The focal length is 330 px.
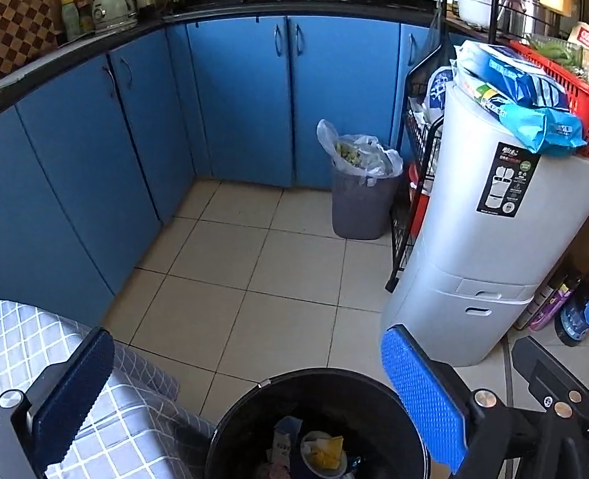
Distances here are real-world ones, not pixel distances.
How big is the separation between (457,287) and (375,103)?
738mm

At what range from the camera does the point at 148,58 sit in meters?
0.91

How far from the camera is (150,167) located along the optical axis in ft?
3.52

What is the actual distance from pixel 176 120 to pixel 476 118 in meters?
1.12

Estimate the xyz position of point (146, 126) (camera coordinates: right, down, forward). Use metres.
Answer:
(-0.498, -0.395, 0.994)

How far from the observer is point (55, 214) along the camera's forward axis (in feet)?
2.17

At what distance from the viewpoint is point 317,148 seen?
4.126 feet

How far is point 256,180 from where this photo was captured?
1.42 meters

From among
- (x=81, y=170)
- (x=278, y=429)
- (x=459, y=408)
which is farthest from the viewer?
(x=81, y=170)

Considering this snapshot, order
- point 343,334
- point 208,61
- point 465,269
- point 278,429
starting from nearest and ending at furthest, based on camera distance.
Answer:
point 278,429 < point 465,269 < point 343,334 < point 208,61

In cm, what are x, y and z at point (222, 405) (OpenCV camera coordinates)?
(-18.3, 44.7, 78.2)

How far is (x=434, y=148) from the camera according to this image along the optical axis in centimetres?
68.2

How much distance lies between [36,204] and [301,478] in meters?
0.79

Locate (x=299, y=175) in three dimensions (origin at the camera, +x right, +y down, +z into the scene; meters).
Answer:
(0.023, -0.269, 1.368)

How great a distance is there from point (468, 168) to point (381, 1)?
1.01 meters

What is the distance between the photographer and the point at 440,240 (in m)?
0.61

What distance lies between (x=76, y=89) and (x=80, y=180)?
252 mm

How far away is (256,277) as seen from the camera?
3.615ft

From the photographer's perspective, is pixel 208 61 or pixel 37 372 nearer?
pixel 37 372

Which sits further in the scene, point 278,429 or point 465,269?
point 465,269

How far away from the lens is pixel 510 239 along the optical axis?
518 mm

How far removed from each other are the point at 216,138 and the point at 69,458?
128.1 centimetres

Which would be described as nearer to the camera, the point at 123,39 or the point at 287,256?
the point at 123,39
